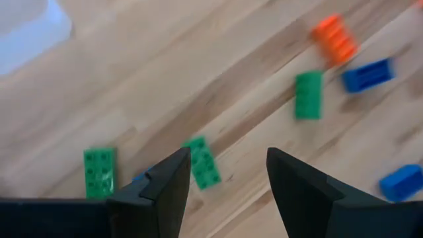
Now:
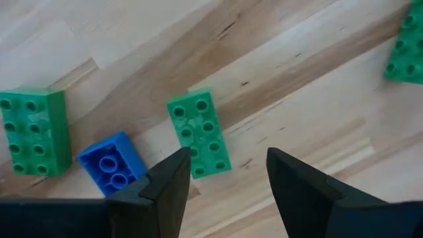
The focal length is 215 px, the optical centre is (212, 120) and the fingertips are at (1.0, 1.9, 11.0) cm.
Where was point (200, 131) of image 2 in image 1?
[201, 160]
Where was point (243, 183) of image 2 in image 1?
[230, 192]
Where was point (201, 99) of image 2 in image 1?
[200, 141]
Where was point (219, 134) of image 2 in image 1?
[212, 160]
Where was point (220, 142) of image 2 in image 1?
[213, 164]
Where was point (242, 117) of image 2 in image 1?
[223, 149]
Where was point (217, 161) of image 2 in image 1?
[213, 176]
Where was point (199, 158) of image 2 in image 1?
[202, 176]
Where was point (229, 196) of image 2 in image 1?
[222, 203]
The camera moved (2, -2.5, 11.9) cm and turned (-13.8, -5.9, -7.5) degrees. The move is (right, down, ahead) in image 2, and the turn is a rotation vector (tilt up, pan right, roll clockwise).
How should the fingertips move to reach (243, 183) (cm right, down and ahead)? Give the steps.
Same point in image 1: (230, 192)
Lens distortion: small
Corrected for the turn = (230, 192) rotated by (13.8, 5.9, 7.5) degrees = (245, 141)
Shift in y = 141 − 183 = -42 px
Pixels from centre = 141 − 120 = 21 px
Depth = (focal length × move down − pixels from centre × move ahead) / shift = (215 × (-2.5) − 21 × 11.9) / (-42) = (-537.5 − 249.9) / (-42) = -787.4 / (-42) = 18.7 cm
Right of the camera = (x − centre x) × depth / focal length = (243 − 212) × 18.7 / 215 = 2.7 cm
Down from the camera = (y − centre y) × depth / focal length = (183 − 120) × 18.7 / 215 = 5.5 cm
From the fingertips = (right, down, depth) − fingertips = (2.7, 5.5, 18.7) − (1.0, 1.9, 11.0) = (1.7, 3.6, 7.7) cm
Would closing now pinch that exact spot? no
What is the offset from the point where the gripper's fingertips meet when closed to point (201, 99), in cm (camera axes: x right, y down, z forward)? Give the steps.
Same point in image 1: (200, 141)
Lens distortion: small
Corrected for the turn = (200, 141) rotated by (13.8, 5.9, 7.5) degrees = (223, 89)
Shift in x = 223 − 201 = 22 px
Pixels from centre = 223 − 212 = 11 px
Depth = (focal length × move right − pixels from centre × move ahead) / shift = (215 × 2 − 11 × 11.9) / 22 = (430 − 130.9) / 22 = 299.1 / 22 = 13.6 cm
Right of the camera = (x − centre x) × depth / focal length = (201 − 212) × 13.6 / 215 = -0.7 cm
Down from the camera = (y − centre y) × depth / focal length = (99 − 120) × 13.6 / 215 = -1.3 cm
From the fingertips = (right, down, depth) − fingertips = (-0.7, -1.3, 13.6) − (1.0, 1.9, 11.0) = (-1.7, -3.2, 2.6) cm
Would closing now pinch that exact spot? no
